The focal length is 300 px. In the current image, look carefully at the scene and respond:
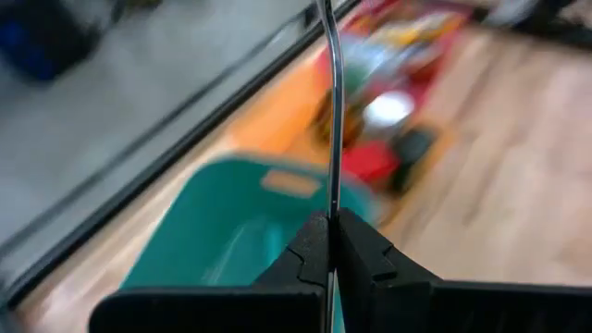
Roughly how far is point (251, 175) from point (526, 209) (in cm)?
34.8

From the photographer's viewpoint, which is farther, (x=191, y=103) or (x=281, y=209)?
(x=191, y=103)

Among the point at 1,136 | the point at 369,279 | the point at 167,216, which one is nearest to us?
the point at 369,279

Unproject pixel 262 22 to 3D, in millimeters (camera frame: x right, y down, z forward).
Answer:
(-300, -1211, 2465)

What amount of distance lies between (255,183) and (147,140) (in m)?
1.73

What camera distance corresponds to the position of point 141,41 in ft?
8.17

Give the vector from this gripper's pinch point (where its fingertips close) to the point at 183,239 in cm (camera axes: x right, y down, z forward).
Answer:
(-13.0, 5.4, 20.2)

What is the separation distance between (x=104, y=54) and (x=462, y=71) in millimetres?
2777

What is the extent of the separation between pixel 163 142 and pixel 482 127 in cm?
173.0

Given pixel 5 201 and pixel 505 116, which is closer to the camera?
pixel 505 116

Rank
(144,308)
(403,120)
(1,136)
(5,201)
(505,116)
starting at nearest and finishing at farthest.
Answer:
(144,308), (403,120), (505,116), (5,201), (1,136)

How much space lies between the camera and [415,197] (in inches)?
15.78

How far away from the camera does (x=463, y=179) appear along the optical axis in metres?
0.41

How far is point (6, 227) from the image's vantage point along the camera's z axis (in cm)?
151.4

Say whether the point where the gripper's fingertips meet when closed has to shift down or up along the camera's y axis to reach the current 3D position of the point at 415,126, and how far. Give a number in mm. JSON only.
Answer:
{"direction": "up", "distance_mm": 71}

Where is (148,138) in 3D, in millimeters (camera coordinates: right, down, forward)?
(-917, -189, 1822)

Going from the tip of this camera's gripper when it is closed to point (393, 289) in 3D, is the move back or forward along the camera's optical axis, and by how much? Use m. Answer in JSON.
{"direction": "back", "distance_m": 0.057}

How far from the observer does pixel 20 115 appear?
2.04 m

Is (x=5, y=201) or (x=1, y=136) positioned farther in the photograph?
(x=1, y=136)

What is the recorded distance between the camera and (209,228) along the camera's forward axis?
0.35m

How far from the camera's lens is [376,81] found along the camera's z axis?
45.1 centimetres

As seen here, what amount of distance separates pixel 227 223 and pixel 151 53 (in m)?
2.48

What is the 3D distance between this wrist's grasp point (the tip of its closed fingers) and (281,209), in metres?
0.26

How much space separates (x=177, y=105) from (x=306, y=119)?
172.1cm

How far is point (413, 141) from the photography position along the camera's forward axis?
350 millimetres

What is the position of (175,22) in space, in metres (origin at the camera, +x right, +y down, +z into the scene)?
(-1.084, -1.288, 2.613)

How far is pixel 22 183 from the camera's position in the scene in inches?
66.18
